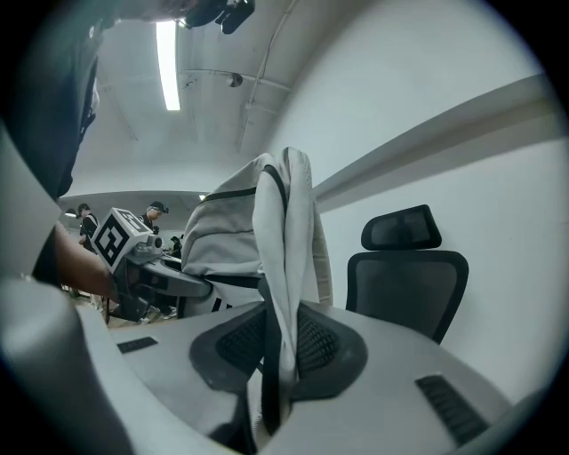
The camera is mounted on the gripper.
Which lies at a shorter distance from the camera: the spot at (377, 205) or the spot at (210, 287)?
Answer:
The spot at (210, 287) is nearer the lens.
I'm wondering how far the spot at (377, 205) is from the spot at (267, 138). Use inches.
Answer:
90.0 inches or so.
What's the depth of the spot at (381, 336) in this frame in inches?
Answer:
It's roughly 1.7 inches from the lens.
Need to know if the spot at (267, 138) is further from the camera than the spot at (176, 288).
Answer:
Yes
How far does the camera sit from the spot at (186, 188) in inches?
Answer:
Depth: 82.1 inches.
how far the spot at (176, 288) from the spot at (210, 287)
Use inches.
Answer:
It's about 1.8 inches.
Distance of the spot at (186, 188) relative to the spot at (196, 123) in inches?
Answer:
Roughly 48.8 inches in a straight line.
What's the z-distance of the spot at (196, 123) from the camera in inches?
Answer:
Depth: 70.8 inches.
